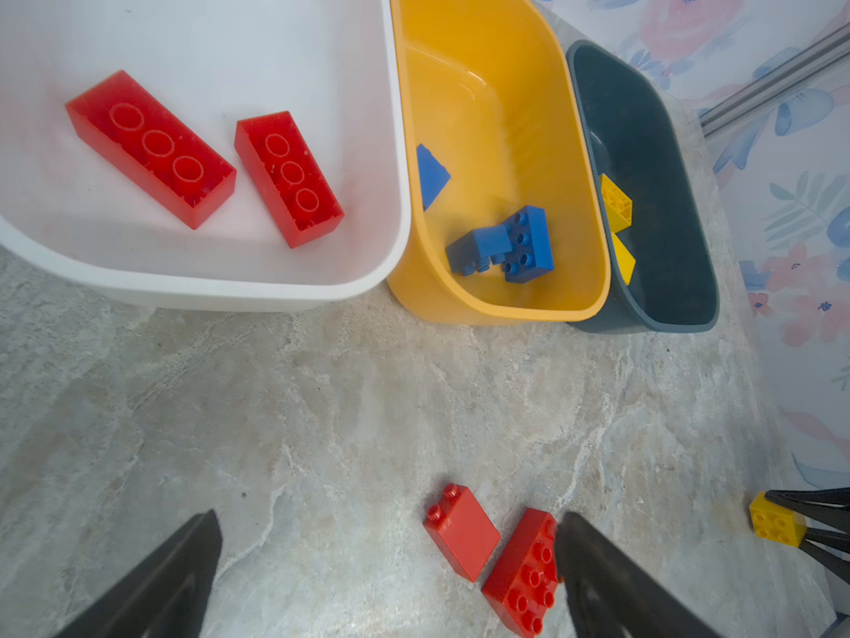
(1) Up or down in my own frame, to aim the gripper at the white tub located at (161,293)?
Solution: It's up.
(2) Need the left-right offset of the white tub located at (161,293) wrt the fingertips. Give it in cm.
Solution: Approximately 7.5 cm to the left.
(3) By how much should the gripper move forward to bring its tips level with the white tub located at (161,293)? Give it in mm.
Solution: Approximately 53 mm.
